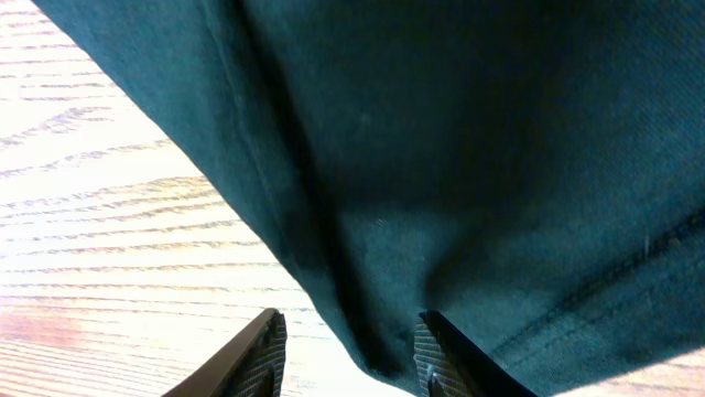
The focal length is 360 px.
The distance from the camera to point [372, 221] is 9.2 cm.
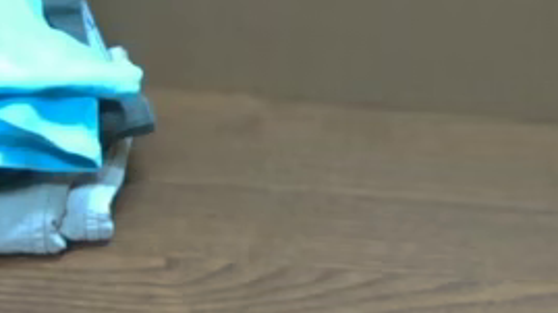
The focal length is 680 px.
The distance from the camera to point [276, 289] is 38.3 cm.
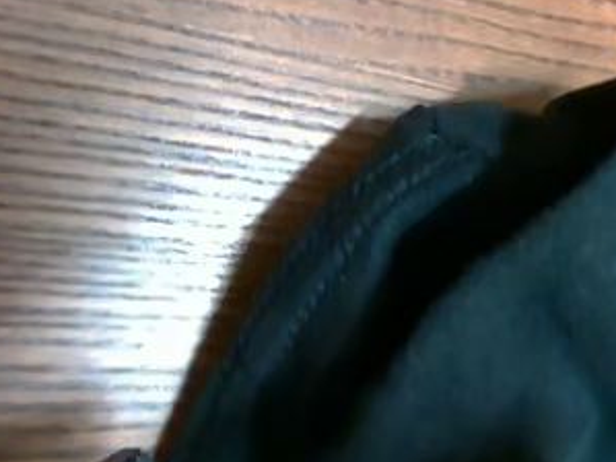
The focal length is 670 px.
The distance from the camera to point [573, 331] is 13.6 cm.
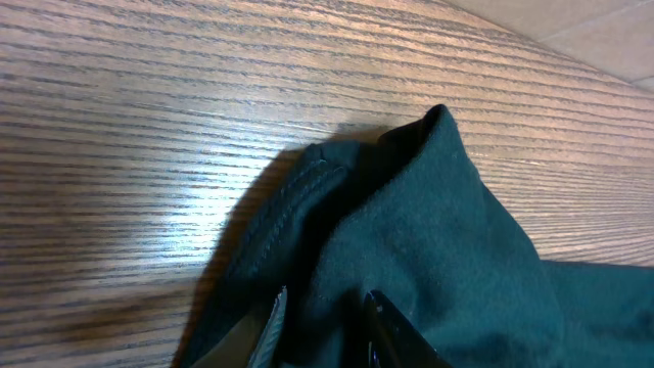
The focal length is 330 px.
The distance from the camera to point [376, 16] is 16.5 cm.
